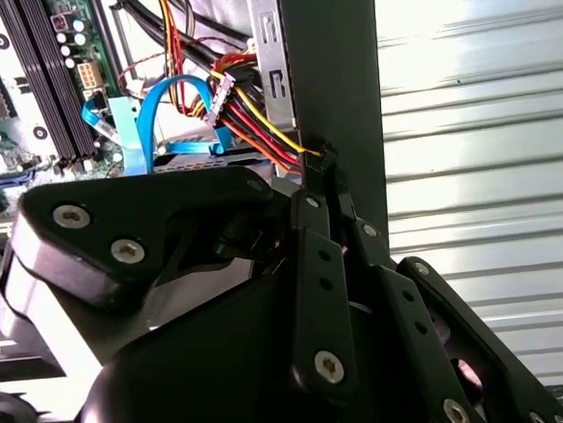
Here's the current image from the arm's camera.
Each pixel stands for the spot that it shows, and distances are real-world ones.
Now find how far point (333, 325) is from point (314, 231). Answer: 0.034 m
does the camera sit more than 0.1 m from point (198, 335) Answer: no
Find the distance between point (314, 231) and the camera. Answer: 0.105 m
